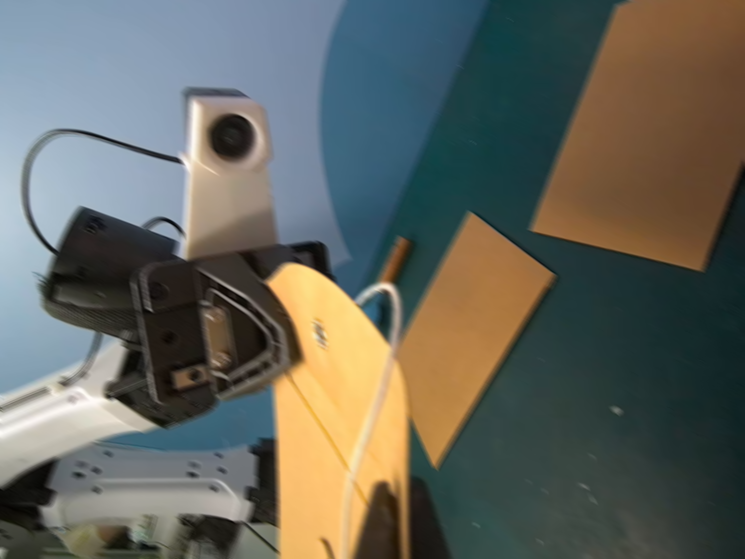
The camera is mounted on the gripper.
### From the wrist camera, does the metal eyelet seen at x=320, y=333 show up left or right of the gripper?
left

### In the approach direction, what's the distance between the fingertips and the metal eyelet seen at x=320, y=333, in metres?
0.065

